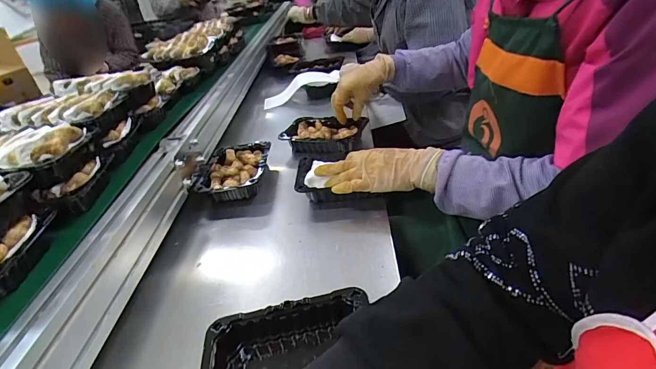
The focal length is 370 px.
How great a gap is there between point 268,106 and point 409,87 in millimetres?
506

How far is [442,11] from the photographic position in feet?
2.833

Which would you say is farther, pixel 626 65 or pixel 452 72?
pixel 452 72

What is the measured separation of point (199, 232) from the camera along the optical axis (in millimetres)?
648

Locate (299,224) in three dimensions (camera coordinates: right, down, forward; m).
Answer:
(-0.048, 0.067, 0.621)

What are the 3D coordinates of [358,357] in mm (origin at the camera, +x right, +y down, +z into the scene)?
(22, 123, 262)

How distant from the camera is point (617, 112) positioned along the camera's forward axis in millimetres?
390

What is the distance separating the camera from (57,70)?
1.762m

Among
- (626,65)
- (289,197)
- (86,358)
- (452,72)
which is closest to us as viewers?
(626,65)

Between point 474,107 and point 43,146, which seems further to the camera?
point 474,107

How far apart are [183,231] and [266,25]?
1.489 meters

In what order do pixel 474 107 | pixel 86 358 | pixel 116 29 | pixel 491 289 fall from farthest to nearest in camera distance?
pixel 116 29 > pixel 474 107 > pixel 86 358 > pixel 491 289

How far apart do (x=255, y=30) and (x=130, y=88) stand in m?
1.162

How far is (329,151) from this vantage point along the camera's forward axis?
0.810 meters

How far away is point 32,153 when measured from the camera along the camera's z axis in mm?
456

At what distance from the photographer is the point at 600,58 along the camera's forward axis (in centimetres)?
39.2

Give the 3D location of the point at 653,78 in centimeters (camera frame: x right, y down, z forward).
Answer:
(31.6, -10.3, 35.9)

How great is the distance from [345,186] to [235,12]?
1.522 meters

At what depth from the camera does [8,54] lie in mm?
1885

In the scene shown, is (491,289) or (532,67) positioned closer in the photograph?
(491,289)

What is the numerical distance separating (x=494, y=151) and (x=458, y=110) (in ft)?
1.685

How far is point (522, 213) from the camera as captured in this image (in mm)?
301

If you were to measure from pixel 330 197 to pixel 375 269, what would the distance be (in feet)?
0.607
